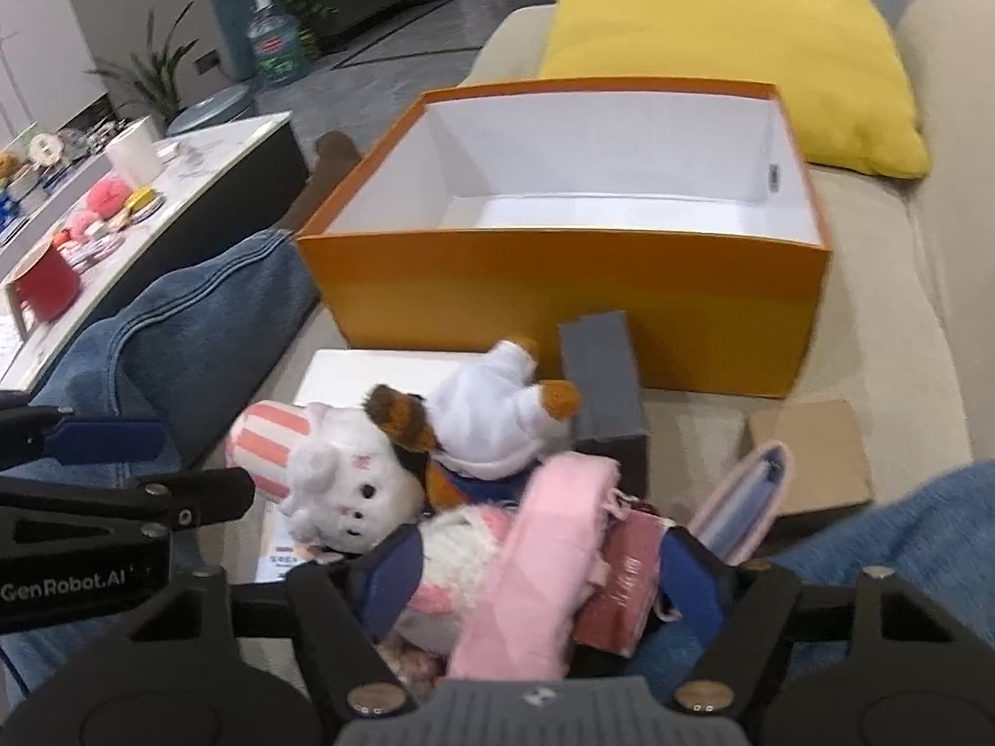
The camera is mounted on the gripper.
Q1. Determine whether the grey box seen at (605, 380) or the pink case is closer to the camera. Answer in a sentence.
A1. That would be the pink case.

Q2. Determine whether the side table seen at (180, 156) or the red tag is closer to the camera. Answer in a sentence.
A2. That would be the red tag.

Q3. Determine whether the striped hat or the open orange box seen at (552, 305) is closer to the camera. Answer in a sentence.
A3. That would be the striped hat.

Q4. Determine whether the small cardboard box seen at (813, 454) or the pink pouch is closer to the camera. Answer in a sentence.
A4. That would be the pink pouch.

